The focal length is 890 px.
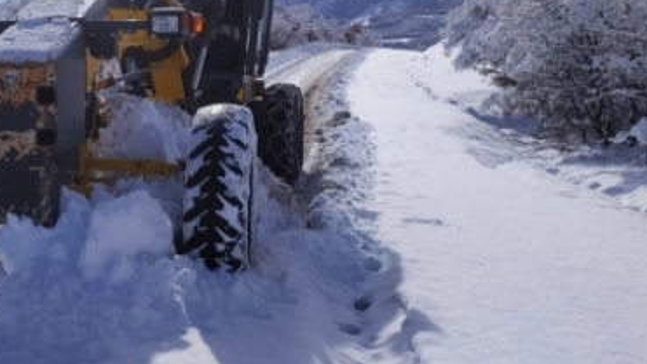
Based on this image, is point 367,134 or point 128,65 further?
point 367,134

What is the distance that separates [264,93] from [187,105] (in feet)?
7.46

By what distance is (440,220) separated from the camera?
7.62m

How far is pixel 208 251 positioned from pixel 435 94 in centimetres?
1914

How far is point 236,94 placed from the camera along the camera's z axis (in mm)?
8309

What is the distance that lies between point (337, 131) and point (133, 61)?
6923 millimetres

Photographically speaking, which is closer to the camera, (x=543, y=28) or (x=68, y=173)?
(x=68, y=173)

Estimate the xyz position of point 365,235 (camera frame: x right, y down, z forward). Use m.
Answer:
(0.31, 0.41, 6.91)

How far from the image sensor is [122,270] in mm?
4350

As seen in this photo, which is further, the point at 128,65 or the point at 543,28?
the point at 543,28

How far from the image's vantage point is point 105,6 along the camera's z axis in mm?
5602

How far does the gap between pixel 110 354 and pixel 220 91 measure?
4652 millimetres

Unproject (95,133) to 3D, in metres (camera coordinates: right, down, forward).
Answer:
(-1.38, -0.29, 5.25)

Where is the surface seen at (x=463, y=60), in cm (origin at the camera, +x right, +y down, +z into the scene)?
(253, -224, 1662)

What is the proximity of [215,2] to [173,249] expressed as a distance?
3.01 metres

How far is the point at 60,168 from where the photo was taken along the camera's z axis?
472 cm

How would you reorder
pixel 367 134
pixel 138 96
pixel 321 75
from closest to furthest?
pixel 138 96
pixel 367 134
pixel 321 75

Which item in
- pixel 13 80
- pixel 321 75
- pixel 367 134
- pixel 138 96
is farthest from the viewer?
pixel 321 75

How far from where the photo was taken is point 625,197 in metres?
9.66

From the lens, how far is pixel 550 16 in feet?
45.1

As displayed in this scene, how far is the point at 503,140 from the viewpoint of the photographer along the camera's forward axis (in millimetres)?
14725

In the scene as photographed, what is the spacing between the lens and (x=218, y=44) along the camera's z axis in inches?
329

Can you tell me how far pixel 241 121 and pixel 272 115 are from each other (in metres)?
3.77
